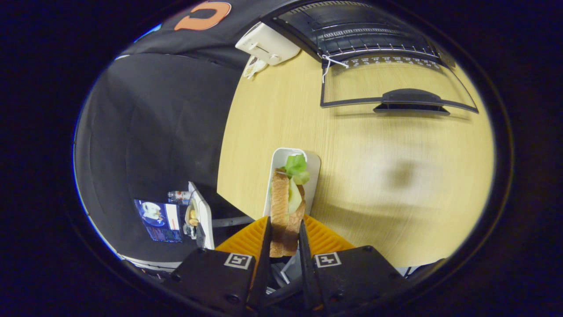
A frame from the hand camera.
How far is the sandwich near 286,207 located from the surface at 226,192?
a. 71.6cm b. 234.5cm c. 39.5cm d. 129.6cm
c
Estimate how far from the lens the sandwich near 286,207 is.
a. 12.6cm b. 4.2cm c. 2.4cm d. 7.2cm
a
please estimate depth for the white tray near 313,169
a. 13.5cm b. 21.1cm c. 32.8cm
b
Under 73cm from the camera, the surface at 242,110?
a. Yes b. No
a
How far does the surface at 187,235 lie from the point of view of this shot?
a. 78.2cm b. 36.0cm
a
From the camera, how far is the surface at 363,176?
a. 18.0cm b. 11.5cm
a
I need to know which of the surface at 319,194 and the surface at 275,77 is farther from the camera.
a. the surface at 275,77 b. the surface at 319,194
a
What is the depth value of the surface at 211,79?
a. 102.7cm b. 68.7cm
b
